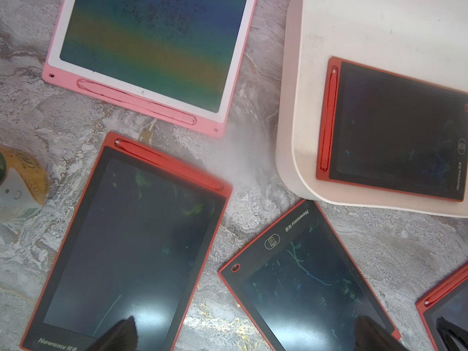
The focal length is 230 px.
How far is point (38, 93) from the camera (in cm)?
23.3
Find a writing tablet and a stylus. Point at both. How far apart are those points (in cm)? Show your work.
Writing tablet: at (133, 251), depth ≈ 24.6 cm
Stylus: at (330, 109), depth ≈ 28.1 cm
Offset across the image ≈ 27.4 cm
Depth offset = 28.1 − 24.6 = 3.5 cm
Total distance = √(offset across the image² + depth offset²) = √(27.4² + 3.5²) = 27.6 cm
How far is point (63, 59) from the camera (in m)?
0.233
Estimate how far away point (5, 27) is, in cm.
22.8
